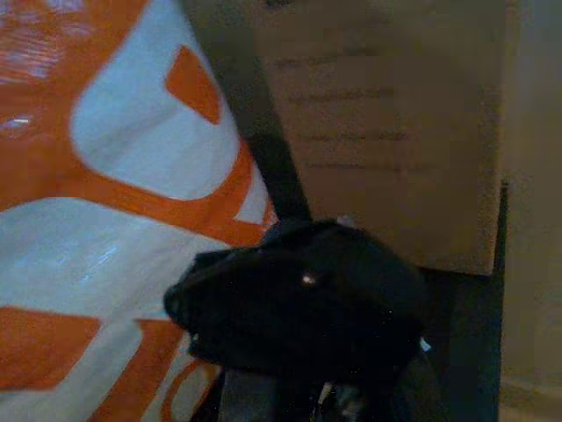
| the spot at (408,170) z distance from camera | 12.4 inches |
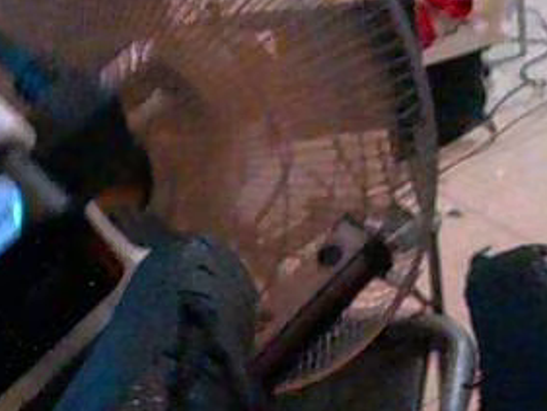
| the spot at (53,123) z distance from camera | 5.1 inches |
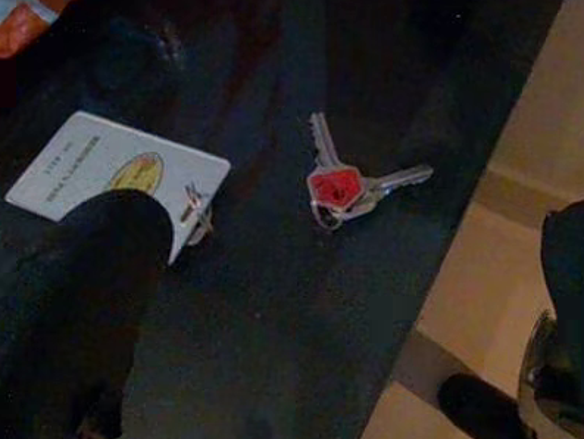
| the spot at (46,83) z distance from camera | 11.3 inches |
